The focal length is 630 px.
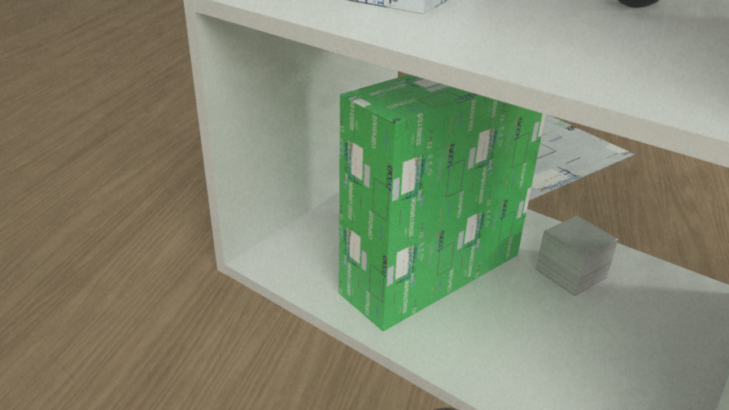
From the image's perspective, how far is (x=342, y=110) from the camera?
0.442m

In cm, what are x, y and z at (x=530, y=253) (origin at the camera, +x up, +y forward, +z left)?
(-4.5, 59.2, -15.6)

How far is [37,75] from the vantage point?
3.135ft

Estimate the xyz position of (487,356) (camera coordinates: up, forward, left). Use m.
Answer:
(-0.115, 0.480, -0.094)

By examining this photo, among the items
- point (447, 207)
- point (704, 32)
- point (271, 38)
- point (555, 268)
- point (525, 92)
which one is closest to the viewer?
point (525, 92)

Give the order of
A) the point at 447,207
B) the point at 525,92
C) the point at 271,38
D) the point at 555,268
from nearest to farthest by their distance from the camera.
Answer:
the point at 525,92
the point at 447,207
the point at 271,38
the point at 555,268

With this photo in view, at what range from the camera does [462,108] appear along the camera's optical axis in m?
0.438

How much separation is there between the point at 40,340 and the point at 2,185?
0.886 feet

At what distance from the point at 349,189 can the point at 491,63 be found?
0.540ft

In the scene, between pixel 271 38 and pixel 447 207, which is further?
pixel 271 38

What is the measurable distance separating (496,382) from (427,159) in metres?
0.170

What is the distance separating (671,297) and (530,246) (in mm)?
128

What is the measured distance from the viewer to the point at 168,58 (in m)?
1.032

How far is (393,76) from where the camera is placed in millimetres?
681

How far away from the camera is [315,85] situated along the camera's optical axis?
1.902 ft

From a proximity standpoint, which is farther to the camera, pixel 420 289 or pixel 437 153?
pixel 420 289

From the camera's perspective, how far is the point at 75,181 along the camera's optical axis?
699 mm

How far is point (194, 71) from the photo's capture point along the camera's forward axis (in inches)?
18.62

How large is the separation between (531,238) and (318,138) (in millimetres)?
228

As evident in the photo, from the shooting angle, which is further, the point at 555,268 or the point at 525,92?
the point at 555,268

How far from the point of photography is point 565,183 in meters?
0.725

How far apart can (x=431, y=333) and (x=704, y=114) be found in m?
0.274

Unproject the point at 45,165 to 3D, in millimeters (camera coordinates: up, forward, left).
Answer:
(45, 727, 368)
